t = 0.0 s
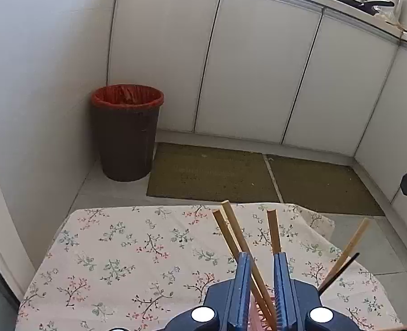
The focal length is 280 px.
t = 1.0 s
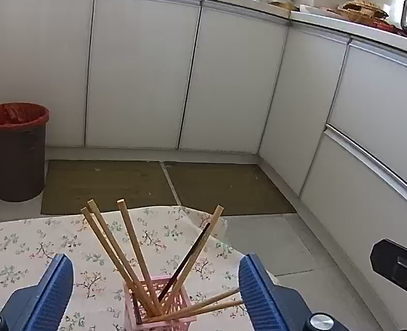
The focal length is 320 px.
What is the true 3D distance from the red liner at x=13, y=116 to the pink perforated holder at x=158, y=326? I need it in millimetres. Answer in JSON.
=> {"value_mm": 1014}
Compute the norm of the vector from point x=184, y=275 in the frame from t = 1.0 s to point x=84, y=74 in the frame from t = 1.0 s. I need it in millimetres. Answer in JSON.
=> {"value_mm": 971}
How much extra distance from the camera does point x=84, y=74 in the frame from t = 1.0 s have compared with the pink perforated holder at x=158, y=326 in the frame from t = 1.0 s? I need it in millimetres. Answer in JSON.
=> {"value_mm": 782}
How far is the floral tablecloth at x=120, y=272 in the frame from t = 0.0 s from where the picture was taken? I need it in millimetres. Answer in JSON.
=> {"value_mm": 394}
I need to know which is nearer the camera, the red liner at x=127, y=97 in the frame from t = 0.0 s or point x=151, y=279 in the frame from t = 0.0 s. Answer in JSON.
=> {"value": "point x=151, y=279 in the frame from t = 0.0 s"}
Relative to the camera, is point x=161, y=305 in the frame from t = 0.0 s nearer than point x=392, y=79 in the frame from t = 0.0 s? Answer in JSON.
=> {"value": true}
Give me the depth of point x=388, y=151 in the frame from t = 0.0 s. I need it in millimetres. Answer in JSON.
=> {"value_mm": 1003}
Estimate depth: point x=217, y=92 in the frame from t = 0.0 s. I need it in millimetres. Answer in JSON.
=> {"value_mm": 1121}
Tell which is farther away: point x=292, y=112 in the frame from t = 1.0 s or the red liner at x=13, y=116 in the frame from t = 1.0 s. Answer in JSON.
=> {"value": "point x=292, y=112 in the frame from t = 1.0 s"}
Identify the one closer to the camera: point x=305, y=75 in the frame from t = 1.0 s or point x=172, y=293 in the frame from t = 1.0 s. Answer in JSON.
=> {"value": "point x=172, y=293 in the frame from t = 1.0 s"}
